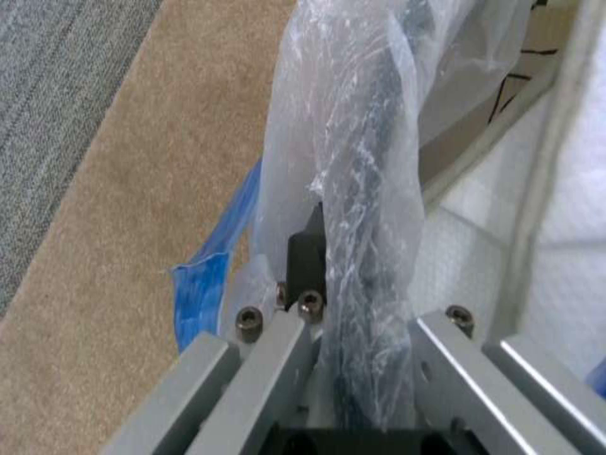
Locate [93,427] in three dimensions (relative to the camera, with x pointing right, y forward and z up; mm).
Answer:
(-237, 347, -169)

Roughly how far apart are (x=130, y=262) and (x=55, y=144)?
0.540 ft

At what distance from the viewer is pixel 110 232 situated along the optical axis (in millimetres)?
385

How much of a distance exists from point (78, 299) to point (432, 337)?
424 mm

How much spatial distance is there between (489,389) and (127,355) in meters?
0.395

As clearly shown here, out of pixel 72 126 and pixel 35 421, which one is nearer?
pixel 35 421

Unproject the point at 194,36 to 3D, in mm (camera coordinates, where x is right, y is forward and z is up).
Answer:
(-151, 431, 204)

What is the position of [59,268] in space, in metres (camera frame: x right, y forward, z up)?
(-0.300, 0.377, -0.036)

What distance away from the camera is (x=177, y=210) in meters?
0.393

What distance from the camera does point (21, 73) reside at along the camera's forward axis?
0.422 m

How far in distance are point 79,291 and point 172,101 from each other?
0.215m

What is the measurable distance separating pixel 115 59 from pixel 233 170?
21.1cm

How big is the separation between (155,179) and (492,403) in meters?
0.412

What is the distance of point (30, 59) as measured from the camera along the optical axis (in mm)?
425

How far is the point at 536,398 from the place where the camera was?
71 mm

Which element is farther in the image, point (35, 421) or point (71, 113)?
point (71, 113)

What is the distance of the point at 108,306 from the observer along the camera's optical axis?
371mm

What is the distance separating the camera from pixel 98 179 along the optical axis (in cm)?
39.6

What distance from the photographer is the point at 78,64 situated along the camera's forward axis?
424 mm

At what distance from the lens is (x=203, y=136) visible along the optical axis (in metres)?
0.409
